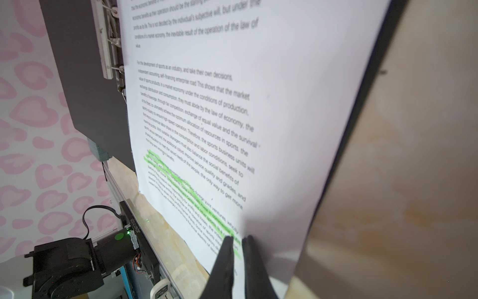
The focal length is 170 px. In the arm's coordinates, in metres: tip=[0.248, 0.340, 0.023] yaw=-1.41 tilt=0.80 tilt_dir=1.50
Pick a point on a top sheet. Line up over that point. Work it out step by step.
Top sheet: at (233, 103)
Where the gripper would land: (246, 235)
Offset right in the picture ≈ -0.007 m
Offset up in the picture ≈ 0.072 m
Picture right, in the arm's axes = (cos(yaw), sin(yaw)) = (cos(-1.41), sin(-1.41)) = (0.160, -0.987)
Picture up, in the arm's axes = (-sin(yaw), cos(yaw)) = (0.987, 0.160)
Move = offset right · picture right + offset up · picture up = -0.007 · (0.160, -0.987) + 0.072 · (0.987, 0.160) = (0.070, 0.018) m
New position = tip + move = (0.248, 0.340) + (0.070, 0.018) = (0.318, 0.358) m
Distance to move = √(0.070² + 0.018²) = 0.072 m
Lined up to begin with (within 0.02 m)? 0.072 ≥ 0.02, so no
